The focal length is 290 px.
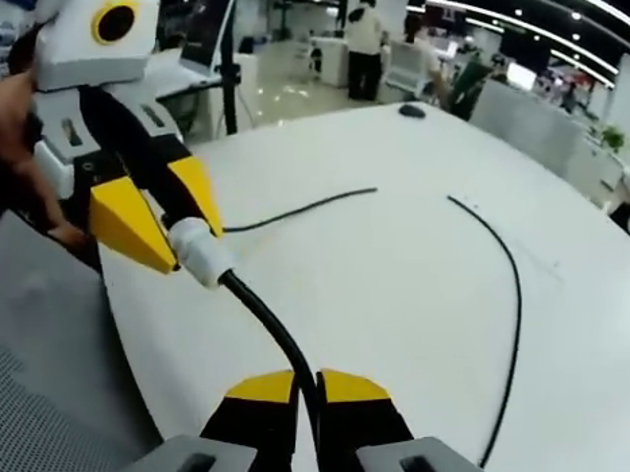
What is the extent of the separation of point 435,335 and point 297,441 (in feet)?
0.618

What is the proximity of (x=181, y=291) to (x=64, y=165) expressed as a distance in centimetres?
24.5

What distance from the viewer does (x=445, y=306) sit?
32.4 centimetres

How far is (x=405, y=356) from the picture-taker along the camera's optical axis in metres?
0.273

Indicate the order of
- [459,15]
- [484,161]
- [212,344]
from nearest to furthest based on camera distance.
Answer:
1. [212,344]
2. [484,161]
3. [459,15]

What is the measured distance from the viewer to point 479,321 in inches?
12.10

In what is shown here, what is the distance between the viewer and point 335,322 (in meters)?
0.299

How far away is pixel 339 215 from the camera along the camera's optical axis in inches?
17.25

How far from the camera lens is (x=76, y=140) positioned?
0.096 metres

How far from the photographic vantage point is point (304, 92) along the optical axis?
11.780 ft

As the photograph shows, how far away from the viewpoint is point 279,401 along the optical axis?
0.249ft

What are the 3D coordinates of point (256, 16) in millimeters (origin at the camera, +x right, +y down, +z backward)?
(-1090, -4418, -4416)

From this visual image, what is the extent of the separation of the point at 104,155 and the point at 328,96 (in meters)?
3.889

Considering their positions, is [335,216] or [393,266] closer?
[393,266]

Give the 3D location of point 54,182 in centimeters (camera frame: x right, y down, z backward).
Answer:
(-12.0, -2.5, -8.9)

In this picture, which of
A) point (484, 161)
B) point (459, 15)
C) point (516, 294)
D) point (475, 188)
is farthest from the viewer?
point (459, 15)

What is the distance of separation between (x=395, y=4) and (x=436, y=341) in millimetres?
6309

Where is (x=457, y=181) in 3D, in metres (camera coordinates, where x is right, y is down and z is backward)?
(0.317, -0.119, -0.568)

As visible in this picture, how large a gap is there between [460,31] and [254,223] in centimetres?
388.2

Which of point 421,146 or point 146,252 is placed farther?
point 421,146

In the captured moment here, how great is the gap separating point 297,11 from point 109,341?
21.329 ft

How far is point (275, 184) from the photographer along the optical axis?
48.8 cm

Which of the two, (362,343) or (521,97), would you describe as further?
(521,97)
